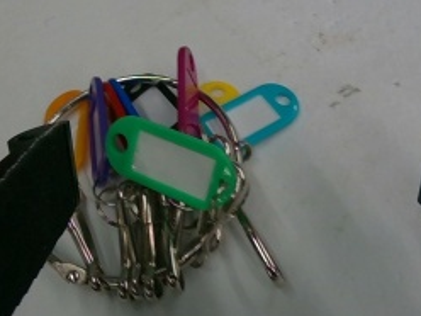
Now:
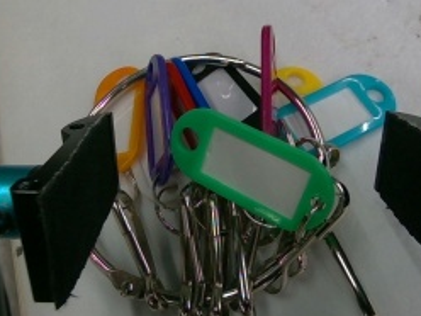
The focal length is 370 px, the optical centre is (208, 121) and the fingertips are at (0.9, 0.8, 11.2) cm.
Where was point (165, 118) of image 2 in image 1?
[103, 129]
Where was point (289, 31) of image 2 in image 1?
[213, 52]
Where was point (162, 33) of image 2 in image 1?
[104, 59]
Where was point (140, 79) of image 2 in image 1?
[82, 99]
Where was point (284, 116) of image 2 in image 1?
[206, 121]
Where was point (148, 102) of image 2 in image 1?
[91, 119]
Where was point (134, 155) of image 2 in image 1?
[79, 165]
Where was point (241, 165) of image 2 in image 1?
[162, 160]
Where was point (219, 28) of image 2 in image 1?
[154, 53]
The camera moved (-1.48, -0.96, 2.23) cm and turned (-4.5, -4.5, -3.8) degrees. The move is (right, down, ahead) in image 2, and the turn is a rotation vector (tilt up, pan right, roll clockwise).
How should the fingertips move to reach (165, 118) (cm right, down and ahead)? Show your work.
Same point in image 1: (103, 129)
Lens distortion: small
Without the rotation = (103, 129) rotated by (4.5, 4.5, 3.8) degrees = (134, 94)
Parallax in x = 134 - 165 = -31 px
Pixels from centre = 134 - 208 = -74 px
Depth = (focal length * move right - pixels from centre * move ahead) / parallax = (370 * (-1.48) - (-74) * 2.23) / (-31) = (-547.6 - (-165.02)) / (-31) = -382.58 / (-31) = 12.3 cm
Right of the camera = (x - centre x) * depth / focal length = (165 - 208) * 12.3 / 370 = -1.4 cm
Down from the camera = (y - centre y) * depth / focal length = (118 - 121) * 12.3 / 370 = -0.1 cm
Offset = (right, down, depth) - fingertips = (-1.4, -0.1, 12.3) - (0.9, 0.8, 11.2) = (-2.3, -0.9, 1.1) cm
Is that point where the fingertips would close? maybe
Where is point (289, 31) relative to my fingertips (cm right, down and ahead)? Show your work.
Same point in image 1: (213, 52)
Lens distortion: small
Without the rotation = (213, 52) rotated by (4.5, 4.5, 3.8) degrees = (248, 22)
Parallax in x = 248 - 289 = -41 px
Pixels from centre = 248 - 208 = 40 px
Depth = (focal length * move right - pixels from centre * move ahead) / parallax = (370 * (-1.48) - 40 * 2.23) / (-41) = (-547.6 - 89.2) / (-41) = -636.8 / (-41) = 15.5 cm
Right of the camera = (x - centre x) * depth / focal length = (289 - 208) * 15.5 / 370 = 3.4 cm
Down from the camera = (y - centre y) * depth / focal length = (31 - 121) * 15.5 / 370 = -3.8 cm
Offset = (right, down, depth) - fingertips = (3.4, -3.8, 15.5) - (0.9, 0.8, 11.2) = (2.5, -4.6, 4.3) cm
Is that point where the fingertips would close? no
